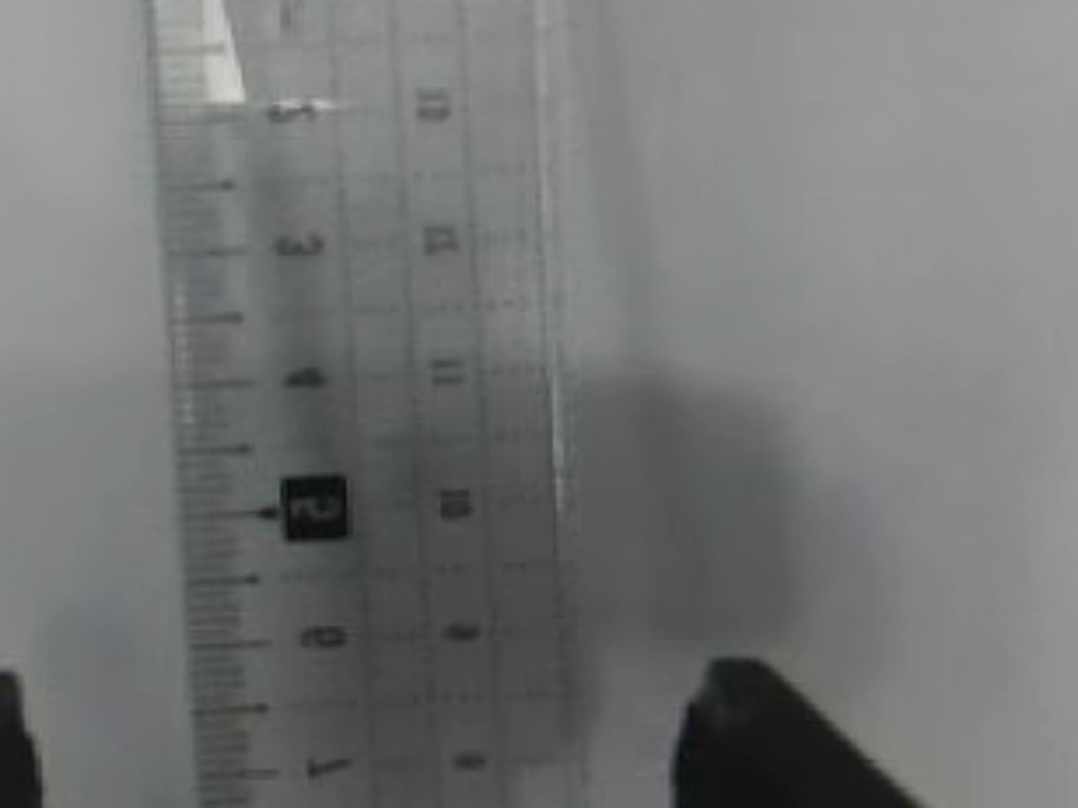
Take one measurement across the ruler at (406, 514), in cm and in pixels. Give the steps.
True size ≈ 2.9 cm
Edge pixels: (184, 527), (565, 505)
Apparent size = √((565 − 184)² + (527 − 505)²) = 382 px
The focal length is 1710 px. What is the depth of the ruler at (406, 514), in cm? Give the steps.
Distance from the camera = focal length × true size / apparent size = 1710 × 2.9 / 382 = 13.0 cm
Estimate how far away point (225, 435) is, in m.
0.132
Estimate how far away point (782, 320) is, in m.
0.133
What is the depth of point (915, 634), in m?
0.137
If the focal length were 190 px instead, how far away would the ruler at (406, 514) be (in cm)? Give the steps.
Distance from the camera = focal length × true size / apparent size = 190 × 2.9 / 382 = 1.4 cm
